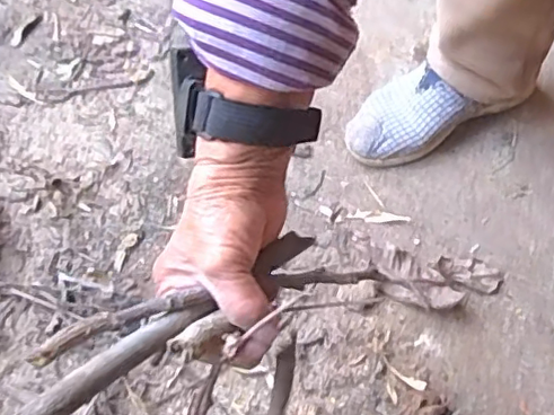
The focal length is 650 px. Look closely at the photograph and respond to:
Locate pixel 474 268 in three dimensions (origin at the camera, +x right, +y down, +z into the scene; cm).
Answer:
(19.7, 6.1, 63.0)

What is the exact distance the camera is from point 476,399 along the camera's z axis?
564 millimetres

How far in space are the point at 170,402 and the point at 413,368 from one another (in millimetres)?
219

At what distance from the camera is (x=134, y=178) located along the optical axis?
69.1cm

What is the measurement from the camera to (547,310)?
1.998 ft

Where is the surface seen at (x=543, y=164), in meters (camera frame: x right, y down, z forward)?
(0.294, -0.048, 0.695)

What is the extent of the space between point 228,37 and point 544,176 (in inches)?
18.33

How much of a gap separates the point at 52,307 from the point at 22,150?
200 millimetres

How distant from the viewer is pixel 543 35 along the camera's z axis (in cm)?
60.8

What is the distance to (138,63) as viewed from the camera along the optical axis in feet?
2.573

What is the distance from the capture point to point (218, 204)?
14.65 inches

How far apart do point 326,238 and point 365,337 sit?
0.369 feet

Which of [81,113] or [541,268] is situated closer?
[541,268]

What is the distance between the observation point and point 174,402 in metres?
0.568

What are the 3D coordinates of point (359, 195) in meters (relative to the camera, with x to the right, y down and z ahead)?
(0.088, -0.012, 0.680)

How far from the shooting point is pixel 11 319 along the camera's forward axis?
2.005ft

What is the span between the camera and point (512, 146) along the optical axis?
2.323 ft

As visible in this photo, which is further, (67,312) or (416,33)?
(416,33)

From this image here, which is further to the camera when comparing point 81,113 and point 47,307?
point 81,113

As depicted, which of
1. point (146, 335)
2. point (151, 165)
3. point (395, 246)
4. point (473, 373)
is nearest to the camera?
point (146, 335)

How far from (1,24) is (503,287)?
0.665 metres

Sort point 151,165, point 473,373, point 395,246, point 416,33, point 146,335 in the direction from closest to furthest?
point 146,335 < point 473,373 < point 395,246 < point 151,165 < point 416,33

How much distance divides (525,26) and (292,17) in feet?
1.061
